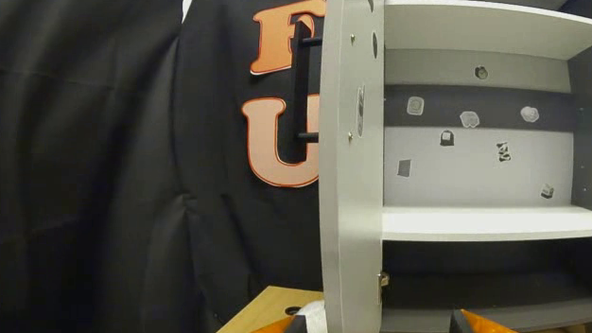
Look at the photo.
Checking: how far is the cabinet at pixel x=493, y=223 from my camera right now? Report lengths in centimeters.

around 41.2 centimetres

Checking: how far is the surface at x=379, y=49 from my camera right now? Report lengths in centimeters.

around 40.1 centimetres

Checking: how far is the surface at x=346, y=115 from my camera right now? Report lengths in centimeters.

around 23.6 centimetres

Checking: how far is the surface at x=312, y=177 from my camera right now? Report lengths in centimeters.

around 85.1 centimetres

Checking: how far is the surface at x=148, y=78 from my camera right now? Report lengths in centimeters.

around 87.1 centimetres

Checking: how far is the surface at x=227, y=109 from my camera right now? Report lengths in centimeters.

around 97.6 centimetres

